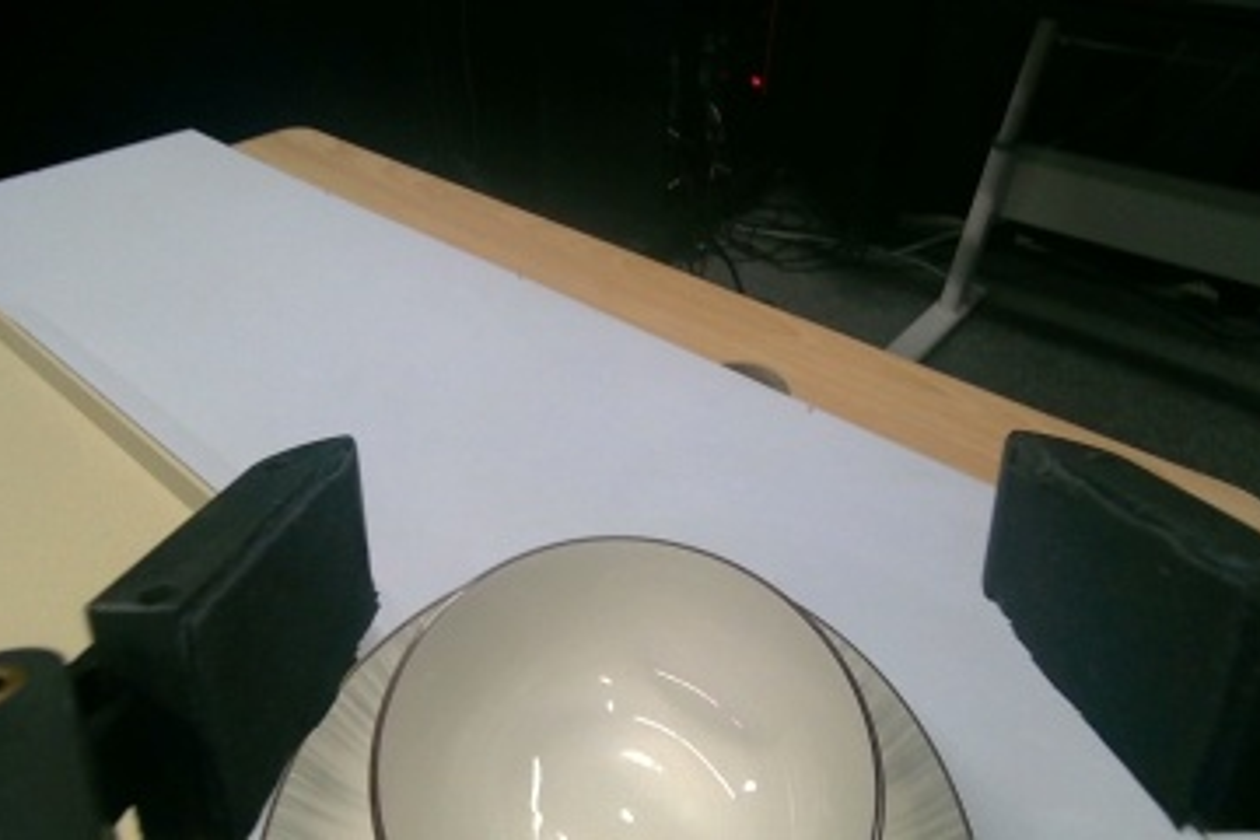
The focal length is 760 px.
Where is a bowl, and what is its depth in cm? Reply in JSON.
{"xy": [624, 736], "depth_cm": 21.2}
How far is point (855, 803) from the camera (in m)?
0.169
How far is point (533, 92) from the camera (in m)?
1.632
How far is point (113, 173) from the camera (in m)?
0.589
